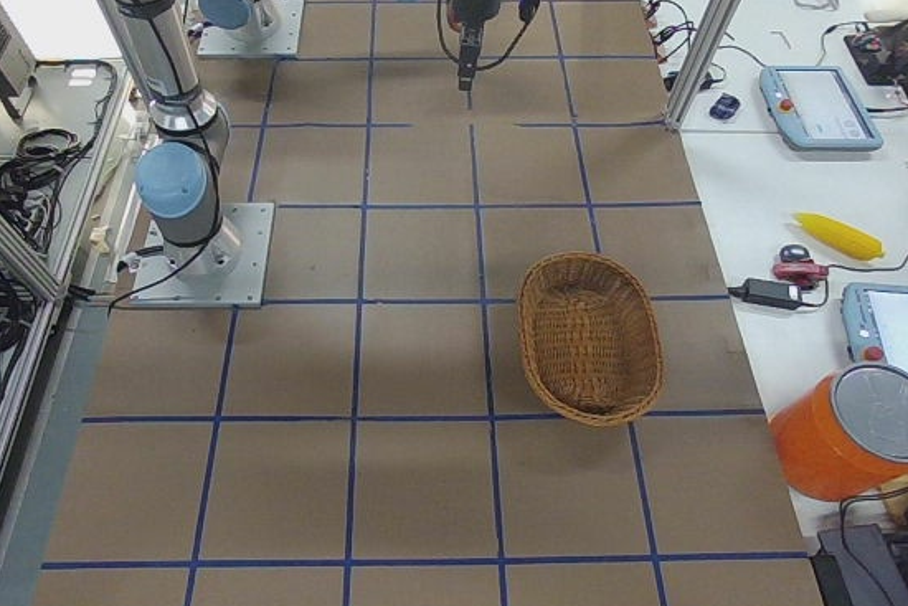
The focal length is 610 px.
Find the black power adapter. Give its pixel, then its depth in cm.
(755, 288), 126.2 cm
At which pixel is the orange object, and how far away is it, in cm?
(859, 430), 91.2 cm
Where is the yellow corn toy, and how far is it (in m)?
(832, 235), 1.308 m
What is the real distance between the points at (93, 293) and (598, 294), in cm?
182.5
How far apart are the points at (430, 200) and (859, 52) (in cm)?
131.4
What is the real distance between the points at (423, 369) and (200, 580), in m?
0.501
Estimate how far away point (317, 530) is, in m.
0.973
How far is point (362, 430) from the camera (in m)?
1.055
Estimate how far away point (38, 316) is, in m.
1.940
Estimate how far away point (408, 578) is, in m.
0.934
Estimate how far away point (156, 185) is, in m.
1.021
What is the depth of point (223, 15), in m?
1.358
